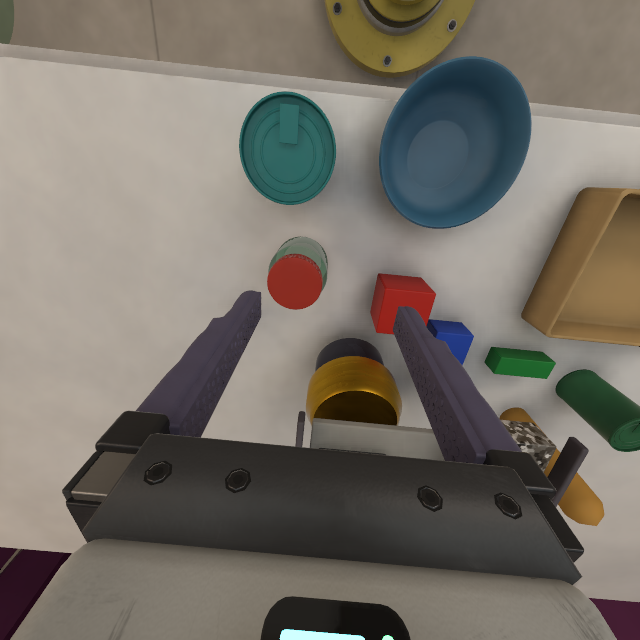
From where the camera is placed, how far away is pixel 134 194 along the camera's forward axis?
338mm

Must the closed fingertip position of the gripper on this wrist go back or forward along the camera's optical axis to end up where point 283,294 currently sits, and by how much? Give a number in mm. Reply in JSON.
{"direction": "forward", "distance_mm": 126}

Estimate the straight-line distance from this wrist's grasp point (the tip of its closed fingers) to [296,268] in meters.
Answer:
0.126

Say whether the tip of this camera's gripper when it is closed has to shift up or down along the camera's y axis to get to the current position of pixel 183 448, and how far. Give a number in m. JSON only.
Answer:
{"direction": "down", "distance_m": 0.032}

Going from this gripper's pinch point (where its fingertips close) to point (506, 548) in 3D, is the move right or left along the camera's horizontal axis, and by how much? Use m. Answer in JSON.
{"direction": "right", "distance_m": 0.026}

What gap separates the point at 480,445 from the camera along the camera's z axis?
7.9cm

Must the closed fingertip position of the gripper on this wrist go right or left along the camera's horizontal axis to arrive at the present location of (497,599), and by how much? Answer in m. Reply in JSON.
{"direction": "right", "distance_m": 0.021}

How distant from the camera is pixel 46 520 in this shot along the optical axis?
683 millimetres

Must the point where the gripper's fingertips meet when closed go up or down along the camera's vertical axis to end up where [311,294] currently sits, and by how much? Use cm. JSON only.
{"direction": "up", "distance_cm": 2.2}

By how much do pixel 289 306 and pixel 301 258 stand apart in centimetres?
5.4

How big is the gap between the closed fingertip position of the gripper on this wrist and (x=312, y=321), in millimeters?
242

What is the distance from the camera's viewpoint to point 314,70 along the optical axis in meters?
0.858

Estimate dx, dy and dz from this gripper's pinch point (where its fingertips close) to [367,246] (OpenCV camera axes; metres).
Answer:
(0.056, -0.089, 0.189)

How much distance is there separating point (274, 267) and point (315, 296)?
5.2 cm

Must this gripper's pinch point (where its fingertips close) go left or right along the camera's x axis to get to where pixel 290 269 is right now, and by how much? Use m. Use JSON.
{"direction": "left", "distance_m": 0.035}

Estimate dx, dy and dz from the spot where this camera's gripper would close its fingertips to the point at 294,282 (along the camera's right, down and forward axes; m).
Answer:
(-0.032, -0.034, 0.120)

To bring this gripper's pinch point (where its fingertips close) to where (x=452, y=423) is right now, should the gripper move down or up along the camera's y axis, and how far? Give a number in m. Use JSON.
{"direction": "down", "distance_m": 0.039}

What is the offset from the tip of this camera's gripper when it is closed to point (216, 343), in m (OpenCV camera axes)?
(-0.046, 0.015, -0.058)

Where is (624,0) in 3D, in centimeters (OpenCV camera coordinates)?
(84.4, -88.6, 76.9)

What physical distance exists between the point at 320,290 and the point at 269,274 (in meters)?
0.055
